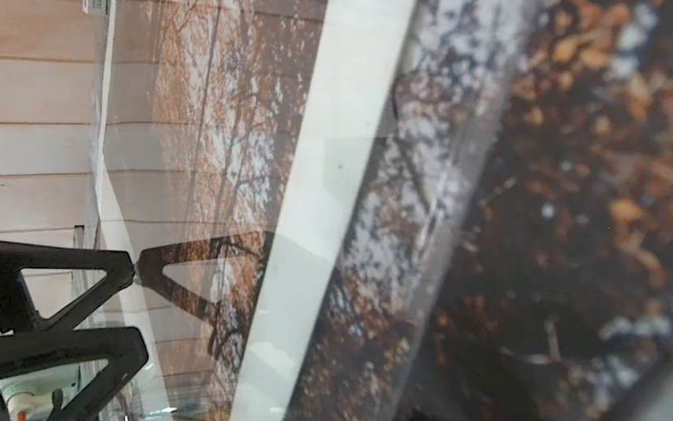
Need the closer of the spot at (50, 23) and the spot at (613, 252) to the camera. the spot at (613, 252)
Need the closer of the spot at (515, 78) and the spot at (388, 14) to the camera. the spot at (515, 78)
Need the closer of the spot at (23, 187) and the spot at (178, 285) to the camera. the spot at (178, 285)
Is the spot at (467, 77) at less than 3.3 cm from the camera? no
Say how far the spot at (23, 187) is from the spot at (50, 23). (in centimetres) 19.0 cm
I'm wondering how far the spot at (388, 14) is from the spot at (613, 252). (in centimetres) 4.9 cm
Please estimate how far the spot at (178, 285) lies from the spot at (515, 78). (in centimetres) 18.0 cm
